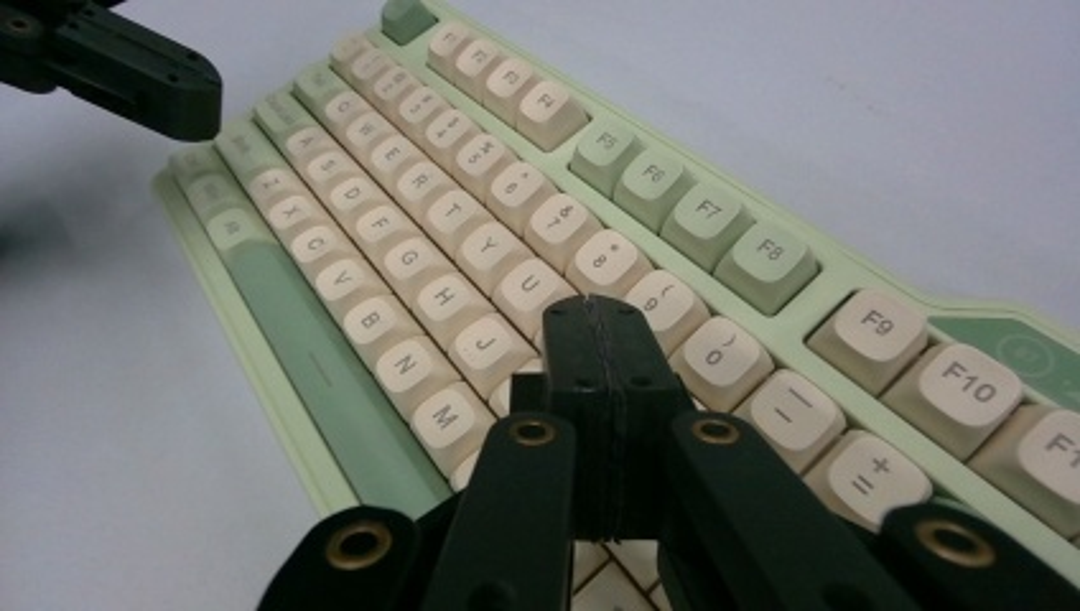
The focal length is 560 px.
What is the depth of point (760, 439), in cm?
6.7
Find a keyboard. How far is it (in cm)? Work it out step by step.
Location: (429, 194)
Opposite edges: (182, 239), (1046, 321)
Size in the image = √((1046 - 182)² + (321 - 239)²) = 868 px
Actual size ≈ 24.8 cm
Depth = focal length × actual size / size in the image = 560 × 24.8 / 868 = 16.0 cm
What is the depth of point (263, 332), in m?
0.163
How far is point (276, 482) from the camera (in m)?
0.162
